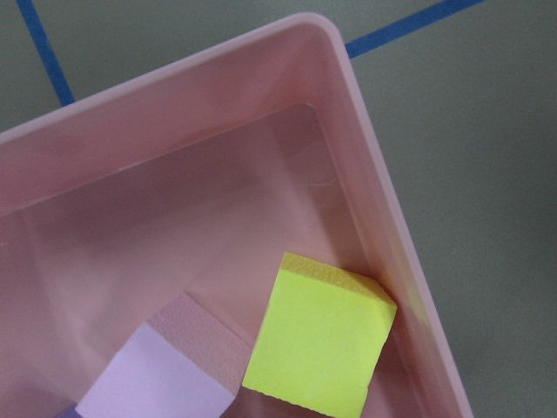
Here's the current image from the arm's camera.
Prompt: Taking the spot at pixel column 306, row 328 as the reference, how far behind it is the spot at pixel column 54, row 275 in depth? No need to be exact.
Response: around 8 centimetres

Prompt: Compute the depth of the spot at pixel column 461, row 23 in camera coordinates. No need to be exact.
Response: around 25 centimetres

Prompt: what depth is the spot at pixel column 80, row 322 at
No need to be exact.
Response: around 27 centimetres

Prompt: Report the depth value at the spot at pixel column 256, row 281. No need to be exact.
Response: around 26 centimetres

Prompt: From the camera, how far is the spot at pixel column 412, row 378? No need to be exact.
Response: around 25 centimetres

Prompt: What's the distance to the spot at pixel column 550, row 139 from the camera position? No need to be exact.
Response: around 24 centimetres

Prompt: How far are the spot at pixel column 412, row 378 and the spot at pixel column 550, row 139 from each other? No need to be exact.
Response: around 17 centimetres

Prompt: What is the distance between the spot at pixel column 461, row 23 and the spot at pixel column 80, row 322, measured point to point? No need to be exact.
Response: around 31 centimetres

